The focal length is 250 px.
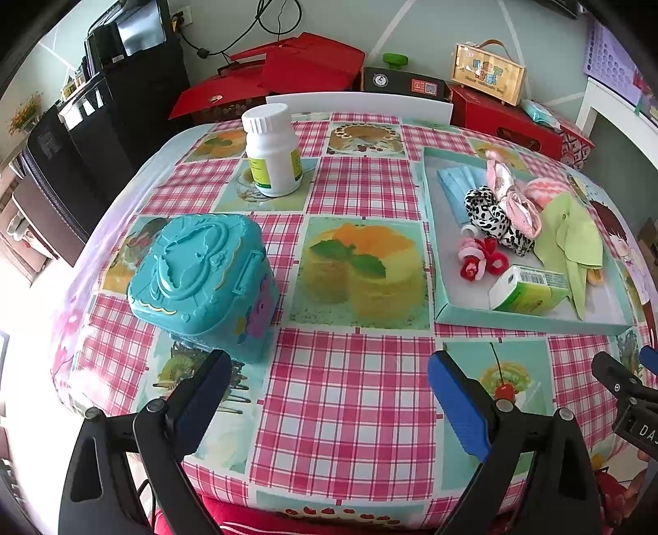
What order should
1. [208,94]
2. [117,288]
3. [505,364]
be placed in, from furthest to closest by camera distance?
[208,94], [117,288], [505,364]

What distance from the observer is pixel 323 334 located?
0.19 metres

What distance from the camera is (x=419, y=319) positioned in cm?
18.8

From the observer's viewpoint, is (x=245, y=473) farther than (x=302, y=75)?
No

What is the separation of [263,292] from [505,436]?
15.0 cm

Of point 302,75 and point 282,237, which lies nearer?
point 282,237

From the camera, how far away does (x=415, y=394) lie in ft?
0.51

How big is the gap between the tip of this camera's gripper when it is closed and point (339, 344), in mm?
54

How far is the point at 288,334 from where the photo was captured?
0.19 meters

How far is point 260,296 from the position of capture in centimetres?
15.8

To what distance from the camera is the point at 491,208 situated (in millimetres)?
197

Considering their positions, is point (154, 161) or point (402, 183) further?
point (154, 161)

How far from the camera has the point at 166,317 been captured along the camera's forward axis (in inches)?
4.29

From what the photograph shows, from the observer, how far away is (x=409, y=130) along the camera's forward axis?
1.160 ft

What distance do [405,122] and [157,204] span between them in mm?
424

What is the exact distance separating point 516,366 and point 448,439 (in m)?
0.08

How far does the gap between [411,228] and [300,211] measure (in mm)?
115

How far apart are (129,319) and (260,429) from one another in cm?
17.6

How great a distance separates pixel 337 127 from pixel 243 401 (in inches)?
15.88

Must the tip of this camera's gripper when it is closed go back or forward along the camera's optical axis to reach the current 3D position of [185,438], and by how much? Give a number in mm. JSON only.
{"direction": "back", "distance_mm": 69}

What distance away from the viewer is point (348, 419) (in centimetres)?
15.1

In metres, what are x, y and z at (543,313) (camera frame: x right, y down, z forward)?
(0.189, 0.027, 0.160)

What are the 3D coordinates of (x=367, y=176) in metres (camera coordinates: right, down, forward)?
(0.049, -0.130, 0.288)

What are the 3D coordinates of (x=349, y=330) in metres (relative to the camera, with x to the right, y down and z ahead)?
(0.016, 0.036, 0.188)

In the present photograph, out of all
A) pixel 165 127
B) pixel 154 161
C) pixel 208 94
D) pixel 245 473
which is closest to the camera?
pixel 245 473

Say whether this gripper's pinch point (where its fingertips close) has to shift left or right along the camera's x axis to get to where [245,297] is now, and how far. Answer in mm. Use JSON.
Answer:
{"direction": "left", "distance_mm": 43}

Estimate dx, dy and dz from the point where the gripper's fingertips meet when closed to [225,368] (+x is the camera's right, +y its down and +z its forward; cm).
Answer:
(-4.4, 0.2, -3.1)
